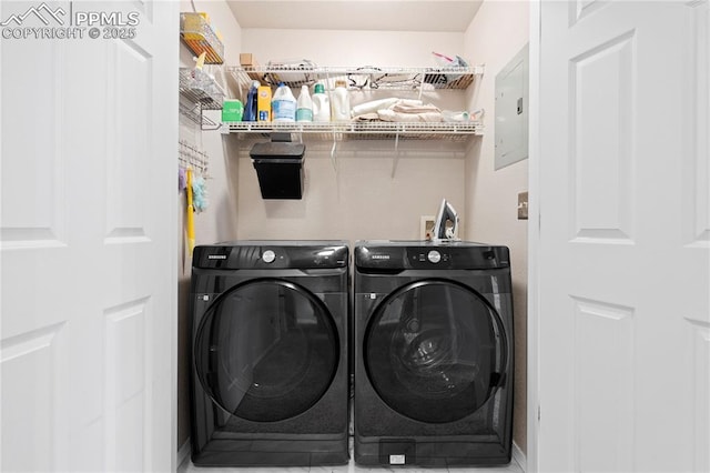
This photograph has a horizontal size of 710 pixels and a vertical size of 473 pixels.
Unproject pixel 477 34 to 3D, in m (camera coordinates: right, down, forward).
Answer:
(0.69, -1.14, 2.30)

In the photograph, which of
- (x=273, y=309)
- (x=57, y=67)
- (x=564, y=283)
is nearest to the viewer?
(x=57, y=67)

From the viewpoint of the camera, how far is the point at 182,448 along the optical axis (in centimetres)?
168

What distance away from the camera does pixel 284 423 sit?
163 centimetres

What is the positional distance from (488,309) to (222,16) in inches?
77.5

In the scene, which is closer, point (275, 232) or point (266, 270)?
point (266, 270)

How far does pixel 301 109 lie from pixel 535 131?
122 centimetres

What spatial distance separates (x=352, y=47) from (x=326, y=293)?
5.48 feet

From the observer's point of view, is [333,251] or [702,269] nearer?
[702,269]

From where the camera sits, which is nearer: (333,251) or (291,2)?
(333,251)

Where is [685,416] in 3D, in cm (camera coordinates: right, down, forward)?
(76, 41, 93)

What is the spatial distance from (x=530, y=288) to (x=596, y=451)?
0.57 m

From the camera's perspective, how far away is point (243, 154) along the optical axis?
99.3 inches

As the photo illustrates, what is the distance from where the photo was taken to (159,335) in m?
1.24

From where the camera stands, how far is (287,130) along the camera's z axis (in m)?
2.17

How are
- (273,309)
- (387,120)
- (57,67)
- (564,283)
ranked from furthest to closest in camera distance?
(387,120)
(273,309)
(564,283)
(57,67)

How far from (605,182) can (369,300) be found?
2.94 ft

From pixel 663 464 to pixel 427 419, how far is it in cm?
81

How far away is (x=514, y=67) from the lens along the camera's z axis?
1774 millimetres

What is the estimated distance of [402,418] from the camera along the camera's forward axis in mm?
1629

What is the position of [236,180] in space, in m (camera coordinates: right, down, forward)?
(-0.72, -0.34, 2.49)

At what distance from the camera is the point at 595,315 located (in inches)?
45.9

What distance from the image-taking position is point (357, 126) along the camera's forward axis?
218cm
